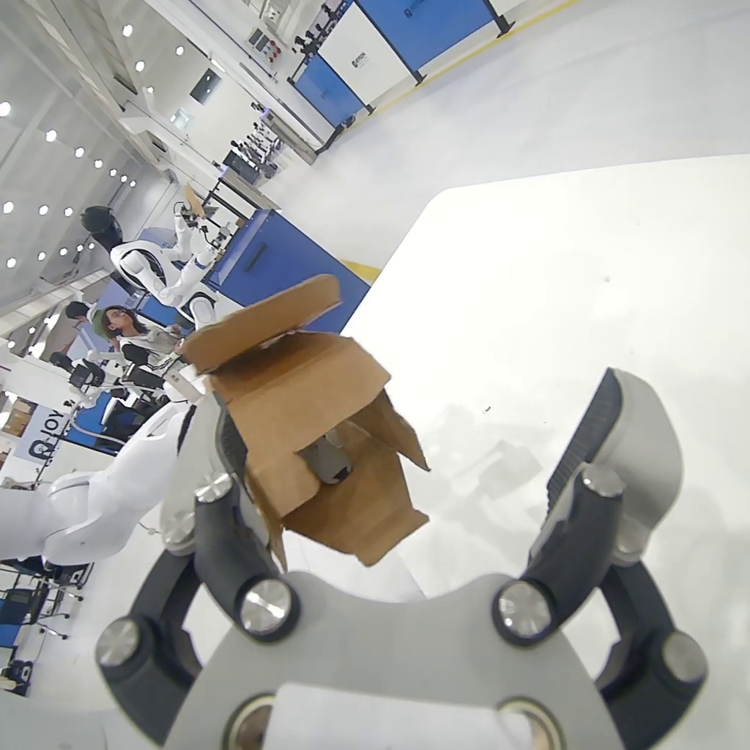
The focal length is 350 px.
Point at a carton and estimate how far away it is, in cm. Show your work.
Location: (288, 385)
Edge pixels: (259, 302), (375, 563)
Span in the image = √((375 − 259)² + (563 − 302)²) = 286 px
Physical span ≈ 14.7 cm
Depth = focal length × physical span / span in the image = 350 × 14.7 / 286 = 18.0 cm
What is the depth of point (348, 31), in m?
3.774
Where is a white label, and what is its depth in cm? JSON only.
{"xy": [318, 729], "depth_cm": 4.3}
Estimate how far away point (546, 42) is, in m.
2.313
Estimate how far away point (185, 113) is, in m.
5.206
